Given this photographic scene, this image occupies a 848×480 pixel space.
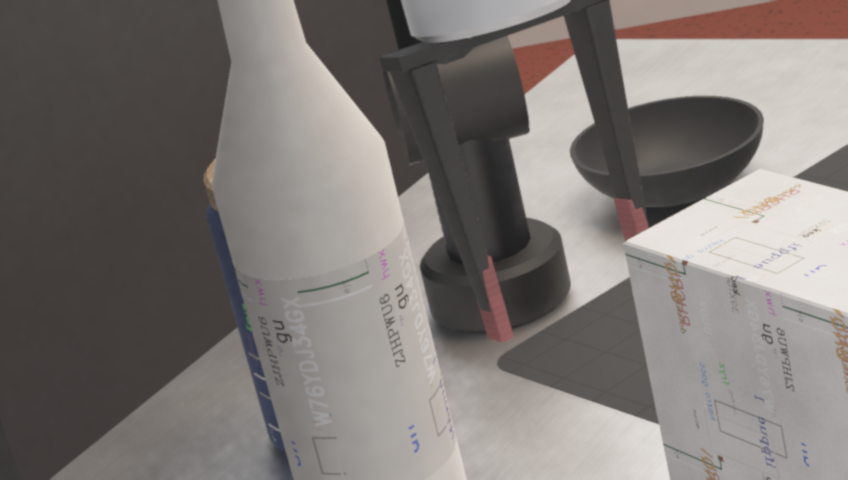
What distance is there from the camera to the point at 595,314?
44.73 inches

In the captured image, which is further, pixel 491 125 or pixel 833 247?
pixel 491 125

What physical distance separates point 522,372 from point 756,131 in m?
0.232

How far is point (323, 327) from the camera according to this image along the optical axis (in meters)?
0.899

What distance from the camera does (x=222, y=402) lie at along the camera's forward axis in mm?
1139

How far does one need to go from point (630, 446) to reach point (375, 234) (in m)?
0.189

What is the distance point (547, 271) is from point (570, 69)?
0.377 m

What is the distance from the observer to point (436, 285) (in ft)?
3.753

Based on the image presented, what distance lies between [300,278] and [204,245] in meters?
0.588

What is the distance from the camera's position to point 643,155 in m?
1.296

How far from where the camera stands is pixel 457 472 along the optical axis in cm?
95.9

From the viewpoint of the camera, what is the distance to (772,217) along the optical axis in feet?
2.247

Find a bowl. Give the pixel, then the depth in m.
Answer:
(678, 146), 1.296 m

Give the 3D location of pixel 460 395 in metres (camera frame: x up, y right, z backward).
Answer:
(-0.079, 0.019, -1.088)

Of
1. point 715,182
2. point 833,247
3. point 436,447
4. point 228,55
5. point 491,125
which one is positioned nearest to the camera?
point 833,247

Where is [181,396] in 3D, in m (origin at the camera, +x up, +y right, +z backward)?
(-0.085, -0.132, -1.156)

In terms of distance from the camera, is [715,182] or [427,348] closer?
[427,348]

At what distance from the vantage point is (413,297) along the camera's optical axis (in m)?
0.922
